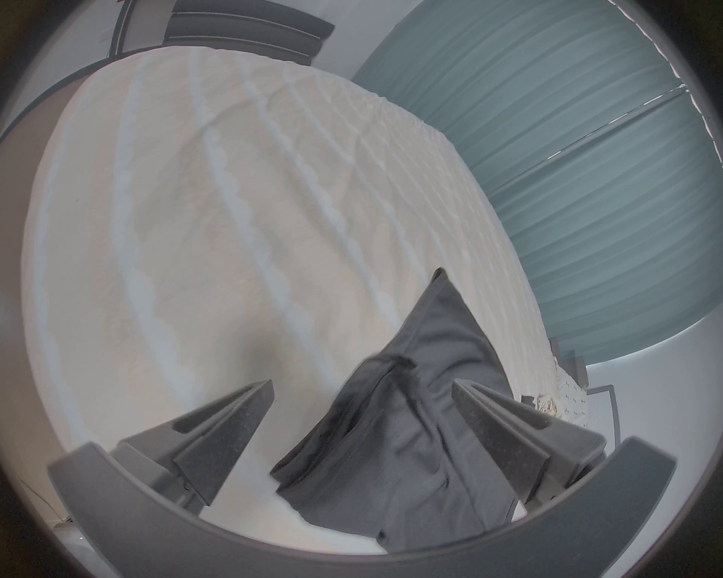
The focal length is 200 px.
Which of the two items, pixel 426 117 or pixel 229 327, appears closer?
pixel 229 327

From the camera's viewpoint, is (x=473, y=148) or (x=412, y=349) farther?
(x=473, y=148)

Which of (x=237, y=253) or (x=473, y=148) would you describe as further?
(x=473, y=148)

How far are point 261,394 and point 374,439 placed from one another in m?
0.09

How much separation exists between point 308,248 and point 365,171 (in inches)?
6.00

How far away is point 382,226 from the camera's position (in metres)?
0.20

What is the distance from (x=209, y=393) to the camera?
0.08 metres

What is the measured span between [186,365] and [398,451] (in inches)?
6.00

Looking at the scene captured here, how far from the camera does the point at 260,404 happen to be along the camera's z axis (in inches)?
3.07

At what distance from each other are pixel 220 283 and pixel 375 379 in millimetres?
122

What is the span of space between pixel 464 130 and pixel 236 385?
174.1cm

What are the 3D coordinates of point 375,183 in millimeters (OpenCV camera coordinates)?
(19, -134, 230)

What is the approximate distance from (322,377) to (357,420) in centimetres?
3.8

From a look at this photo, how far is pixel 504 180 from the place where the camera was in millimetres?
1044

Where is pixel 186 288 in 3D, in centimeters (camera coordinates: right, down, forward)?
(-9.7, 0.0, 8.7)

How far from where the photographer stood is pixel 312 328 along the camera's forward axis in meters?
0.13

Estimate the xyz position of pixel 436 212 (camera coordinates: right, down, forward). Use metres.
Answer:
(0.133, -0.135, 0.317)

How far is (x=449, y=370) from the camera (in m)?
0.19

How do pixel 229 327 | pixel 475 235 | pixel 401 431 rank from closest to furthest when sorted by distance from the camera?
pixel 229 327
pixel 401 431
pixel 475 235

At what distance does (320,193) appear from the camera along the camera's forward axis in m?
0.17

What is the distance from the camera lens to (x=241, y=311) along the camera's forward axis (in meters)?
0.10

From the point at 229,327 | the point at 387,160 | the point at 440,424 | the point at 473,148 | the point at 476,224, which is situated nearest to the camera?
the point at 229,327

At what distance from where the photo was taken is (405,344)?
0.531 ft
